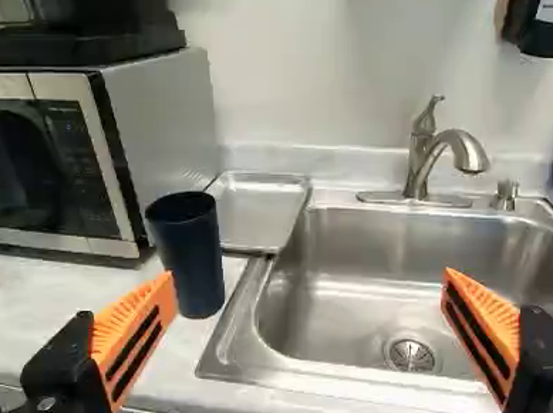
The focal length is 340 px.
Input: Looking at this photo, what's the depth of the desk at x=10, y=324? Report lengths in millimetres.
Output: 477 millimetres.
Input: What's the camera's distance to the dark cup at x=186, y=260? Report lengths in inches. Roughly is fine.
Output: 17 inches.
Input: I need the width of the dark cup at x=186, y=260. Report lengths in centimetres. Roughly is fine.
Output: 8 centimetres.
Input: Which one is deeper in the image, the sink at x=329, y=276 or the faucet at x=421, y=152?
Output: The sink.
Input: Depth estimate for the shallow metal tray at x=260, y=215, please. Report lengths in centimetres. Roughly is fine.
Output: 73 centimetres.
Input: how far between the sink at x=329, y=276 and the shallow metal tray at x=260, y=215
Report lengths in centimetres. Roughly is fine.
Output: 23 centimetres.
